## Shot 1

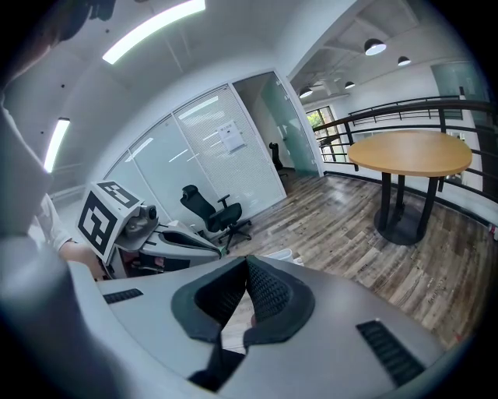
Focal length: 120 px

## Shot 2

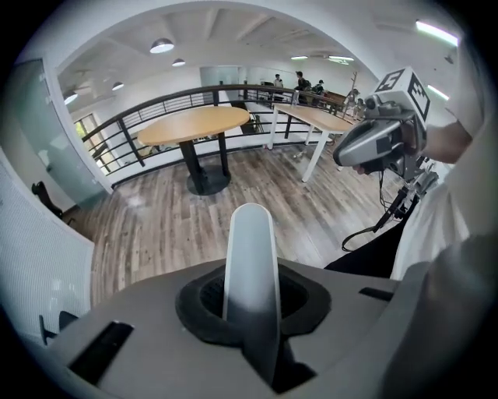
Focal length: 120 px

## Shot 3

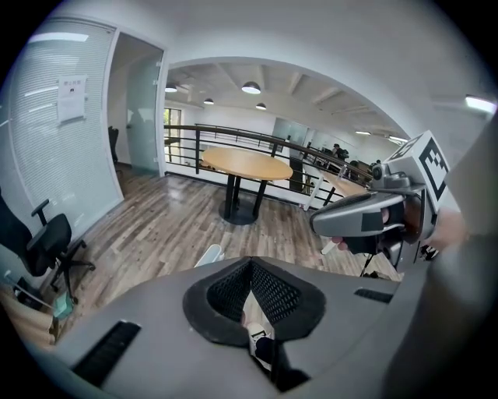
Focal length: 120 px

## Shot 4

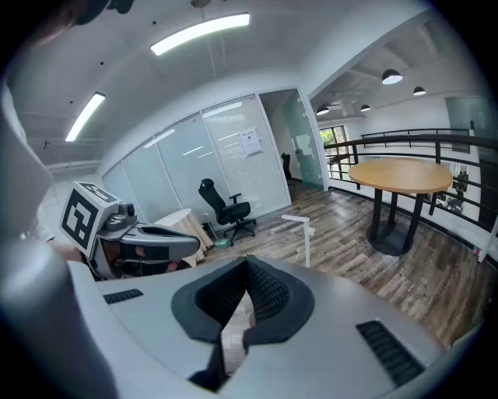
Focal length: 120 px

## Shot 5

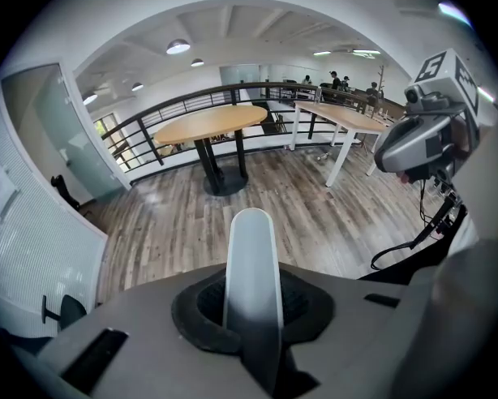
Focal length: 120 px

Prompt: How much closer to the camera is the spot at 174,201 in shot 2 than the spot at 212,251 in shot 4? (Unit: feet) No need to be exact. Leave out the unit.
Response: 2

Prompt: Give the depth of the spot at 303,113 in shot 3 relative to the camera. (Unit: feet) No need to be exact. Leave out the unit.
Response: 18

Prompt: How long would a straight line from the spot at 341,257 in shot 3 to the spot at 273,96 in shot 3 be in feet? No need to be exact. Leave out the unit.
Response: 24

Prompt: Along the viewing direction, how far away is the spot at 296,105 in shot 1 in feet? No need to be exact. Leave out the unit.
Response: 6

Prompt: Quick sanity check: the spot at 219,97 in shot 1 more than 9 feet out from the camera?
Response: No

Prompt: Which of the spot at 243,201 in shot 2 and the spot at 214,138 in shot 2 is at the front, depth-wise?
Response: spot at 243,201 in shot 2

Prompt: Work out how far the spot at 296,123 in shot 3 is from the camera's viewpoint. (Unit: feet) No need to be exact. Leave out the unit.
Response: 20

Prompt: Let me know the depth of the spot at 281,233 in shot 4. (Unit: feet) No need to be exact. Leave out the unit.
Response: 5

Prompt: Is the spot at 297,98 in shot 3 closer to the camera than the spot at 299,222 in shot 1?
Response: No

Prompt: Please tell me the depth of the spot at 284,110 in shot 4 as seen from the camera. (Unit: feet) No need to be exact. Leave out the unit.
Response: 9

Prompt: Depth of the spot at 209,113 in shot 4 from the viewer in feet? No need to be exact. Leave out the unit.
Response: 6

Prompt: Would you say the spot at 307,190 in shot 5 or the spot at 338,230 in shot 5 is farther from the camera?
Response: spot at 307,190 in shot 5

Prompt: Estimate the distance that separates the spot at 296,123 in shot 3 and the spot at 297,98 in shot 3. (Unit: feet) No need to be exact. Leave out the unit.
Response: 5

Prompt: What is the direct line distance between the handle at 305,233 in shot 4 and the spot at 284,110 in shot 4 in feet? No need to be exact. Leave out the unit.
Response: 11

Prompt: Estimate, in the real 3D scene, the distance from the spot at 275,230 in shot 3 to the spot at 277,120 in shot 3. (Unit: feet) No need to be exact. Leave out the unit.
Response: 24

